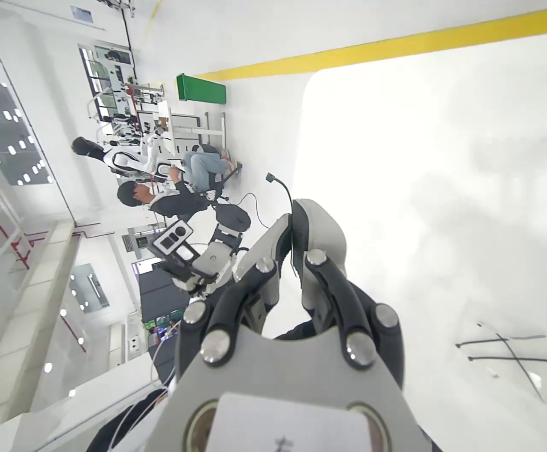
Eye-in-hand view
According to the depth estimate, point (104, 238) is 5.6m from the camera.
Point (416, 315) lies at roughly 0.3m from the camera.
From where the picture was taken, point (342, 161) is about 0.4m away.
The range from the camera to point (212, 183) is 2.2m.
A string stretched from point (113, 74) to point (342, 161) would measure 7.8m.
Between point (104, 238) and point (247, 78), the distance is 6.6m.
